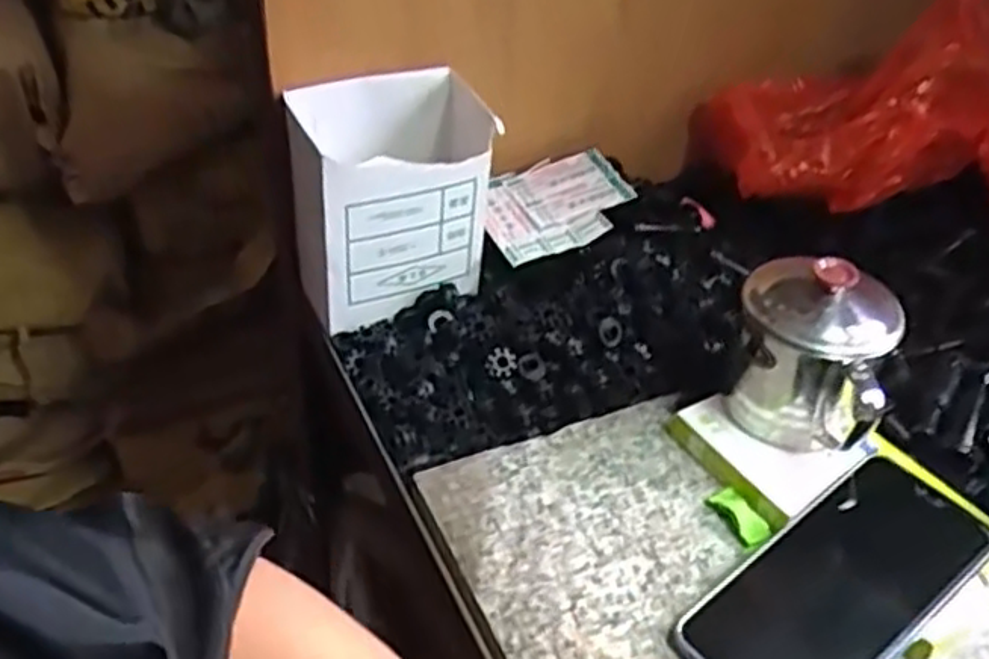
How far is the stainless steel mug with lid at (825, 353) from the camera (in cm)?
48.1
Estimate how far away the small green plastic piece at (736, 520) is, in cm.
47.6
